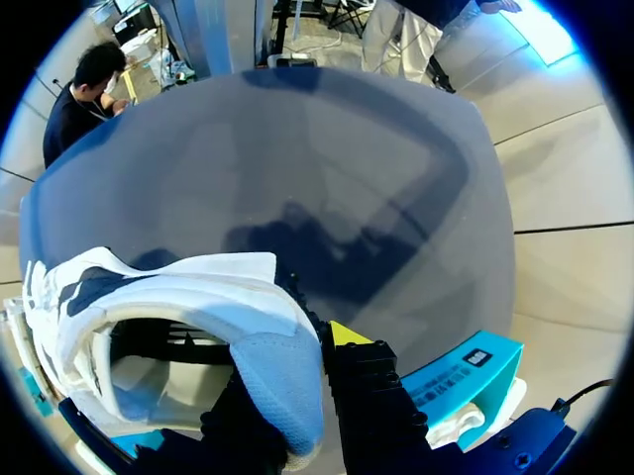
Q1. How much is the distance from the spot at pixel <414, 203> to the spot at pixel <193, 218> in inches?
A1. 14.1

Q2. Say which is nearer to the lens: the spot at pixel <193, 218> or the spot at pixel <448, 127>.
A2. spot at pixel <193, 218>

Q3. So is the spot at pixel <362, 334> further from the camera than 17 inches, would you say? Answer yes or no.
A3. no

Q4. Camera-to-spot at pixel <488, 235> range in inches?
A4. 15.1

Q5. Distance of the spot at pixel <361, 246> from the lens in inches?
A5. 12.3

Q6. need distance the spot at pixel <361, 246> to the spot at pixel <488, 235>
I need it in inches.
A6. 14.4

Q7. Tell me the distance from the viewpoint to the spot at pixel <370, 293>. I need it in inches.
A7. 12.3

Q8. Estimate the camera's range to the spot at pixel <414, 203>. I need it in inches.
A8. 13.2

